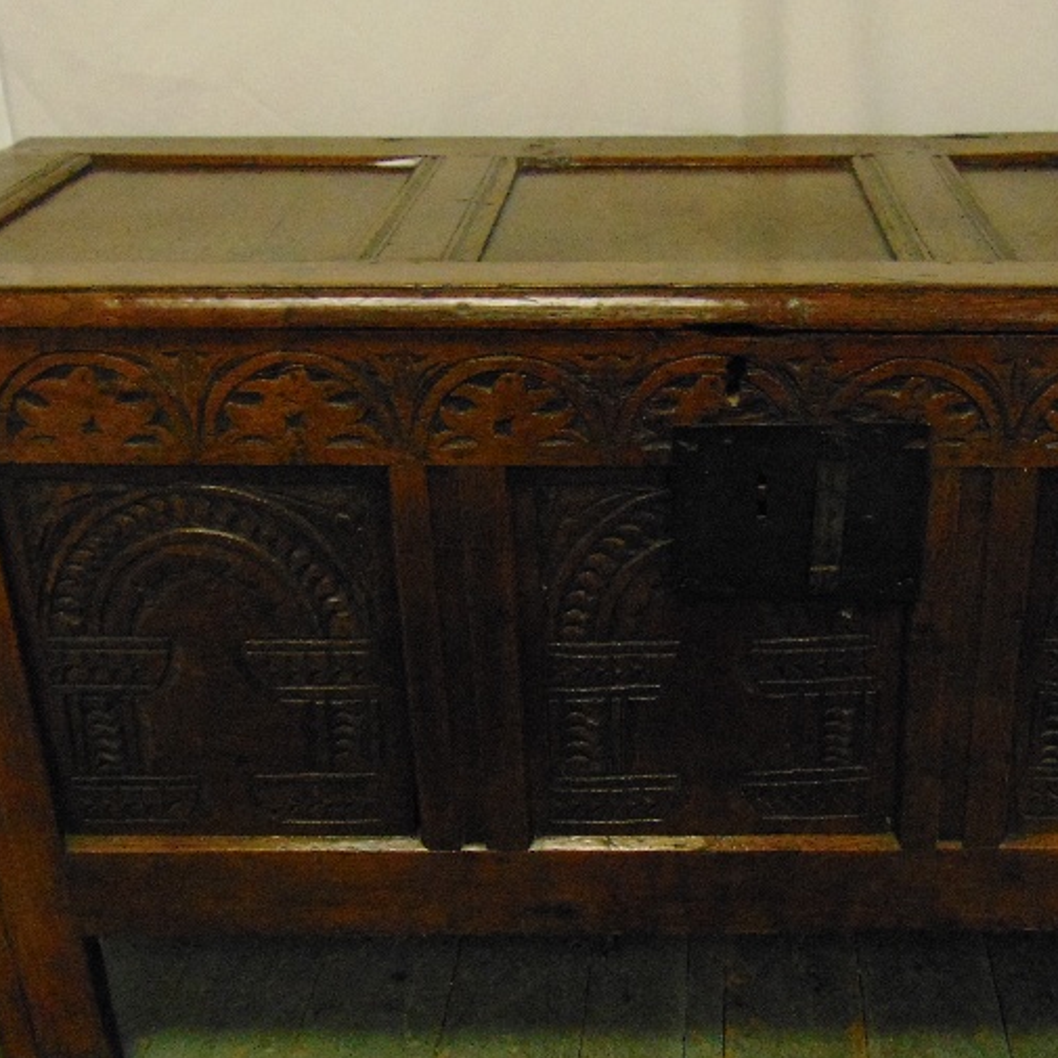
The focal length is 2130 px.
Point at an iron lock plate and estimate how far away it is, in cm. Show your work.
Position in the image: (799, 512)
Endpoints: (669, 514), (927, 510)
Apparent size = sqrt((927 - 669)^2 + (514 - 510)^2) = 258 px
Physical size ≈ 16.6 cm
Depth = focal length * physical size / apparent size = 2130 * 16.6 / 258 = 137.0 cm
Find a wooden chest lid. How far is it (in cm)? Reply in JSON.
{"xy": [692, 235], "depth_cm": 143.1}
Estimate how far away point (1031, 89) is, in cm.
171.0
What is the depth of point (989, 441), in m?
1.350
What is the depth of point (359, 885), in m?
1.508
